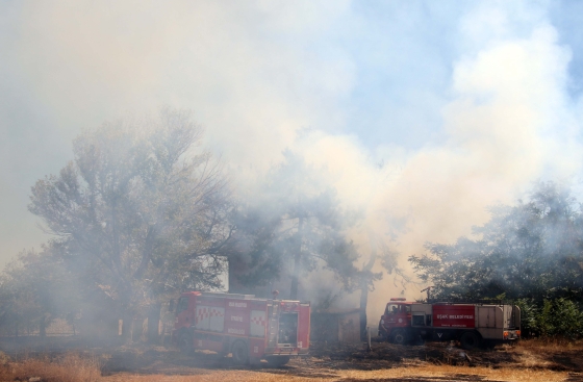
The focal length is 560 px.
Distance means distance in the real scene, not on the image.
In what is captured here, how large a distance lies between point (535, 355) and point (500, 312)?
14.1ft

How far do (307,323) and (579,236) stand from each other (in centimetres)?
2351

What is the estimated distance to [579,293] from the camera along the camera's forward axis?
37622 millimetres

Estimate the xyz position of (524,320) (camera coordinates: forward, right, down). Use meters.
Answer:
(35.34, 14.67, 8.15)

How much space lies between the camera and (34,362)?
63.4ft

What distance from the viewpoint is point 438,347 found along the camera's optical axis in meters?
31.3

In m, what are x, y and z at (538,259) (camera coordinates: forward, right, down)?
(38.99, 17.20, 4.79)

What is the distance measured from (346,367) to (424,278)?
20.6 m

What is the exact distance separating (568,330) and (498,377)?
1606 centimetres

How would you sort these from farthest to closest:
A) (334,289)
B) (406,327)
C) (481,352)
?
(334,289)
(406,327)
(481,352)

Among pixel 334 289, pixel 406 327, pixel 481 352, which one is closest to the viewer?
pixel 481 352

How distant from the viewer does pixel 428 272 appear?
43042 mm

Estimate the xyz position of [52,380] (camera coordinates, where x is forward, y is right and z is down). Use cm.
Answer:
(1719, -737, 585)

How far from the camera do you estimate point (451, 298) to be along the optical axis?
4083 cm

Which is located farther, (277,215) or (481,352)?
(277,215)

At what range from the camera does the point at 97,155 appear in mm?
28762

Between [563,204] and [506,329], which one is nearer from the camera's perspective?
[506,329]

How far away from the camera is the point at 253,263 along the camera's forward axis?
36785mm

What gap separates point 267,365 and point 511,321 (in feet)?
52.6

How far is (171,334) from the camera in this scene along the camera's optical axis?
1246 inches

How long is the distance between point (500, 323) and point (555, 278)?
9946 mm

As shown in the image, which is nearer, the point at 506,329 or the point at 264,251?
the point at 506,329

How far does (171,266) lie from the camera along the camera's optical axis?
29328mm
